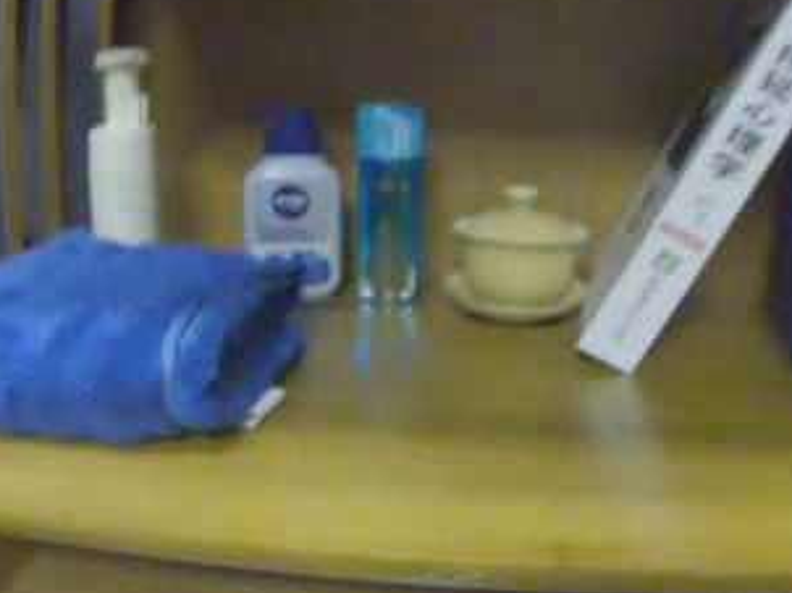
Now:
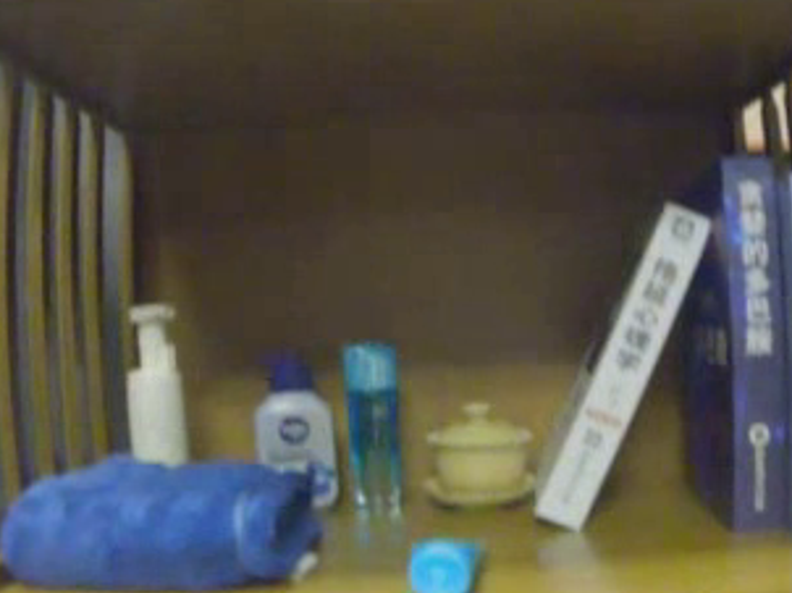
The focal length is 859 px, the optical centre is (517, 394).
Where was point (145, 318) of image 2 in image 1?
[113, 65]
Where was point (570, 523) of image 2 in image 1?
[621, 365]
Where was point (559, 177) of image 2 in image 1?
out of view
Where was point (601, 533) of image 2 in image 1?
[659, 389]
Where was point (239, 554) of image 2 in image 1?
[167, 400]
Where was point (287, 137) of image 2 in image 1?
out of view
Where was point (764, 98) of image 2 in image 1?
out of view
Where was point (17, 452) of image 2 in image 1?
out of view
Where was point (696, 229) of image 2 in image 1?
out of view
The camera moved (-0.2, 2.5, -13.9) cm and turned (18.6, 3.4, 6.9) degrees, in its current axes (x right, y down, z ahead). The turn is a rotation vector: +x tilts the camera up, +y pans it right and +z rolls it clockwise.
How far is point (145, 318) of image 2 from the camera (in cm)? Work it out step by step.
Same point in image 1: (113, 65)
Lens distortion: too large to triangulate
Depth by eye ≈ 59.0 cm
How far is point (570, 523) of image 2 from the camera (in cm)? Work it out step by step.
Same point in image 1: (621, 365)
Lens distortion: too large to triangulate
Depth by eye ≈ 57.0 cm
